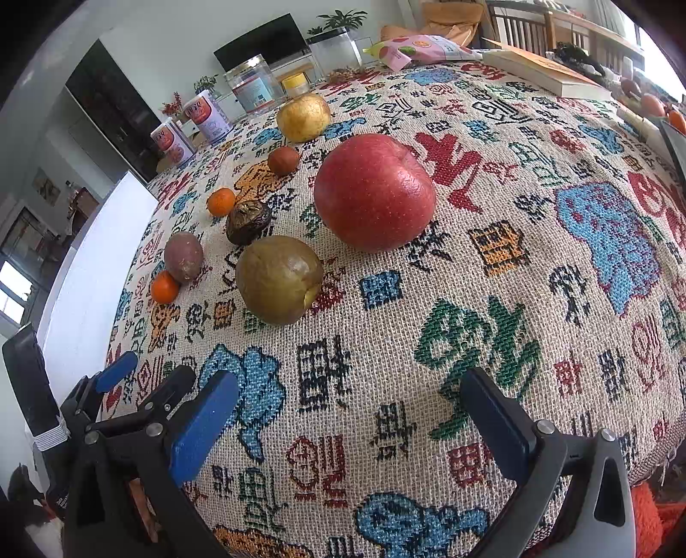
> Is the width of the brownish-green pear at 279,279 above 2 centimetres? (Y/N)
Y.
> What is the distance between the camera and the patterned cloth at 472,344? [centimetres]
11.5 centimetres.
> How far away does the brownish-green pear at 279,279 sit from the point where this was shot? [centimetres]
12.4 centimetres.
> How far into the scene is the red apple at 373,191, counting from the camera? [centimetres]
11.4 centimetres.
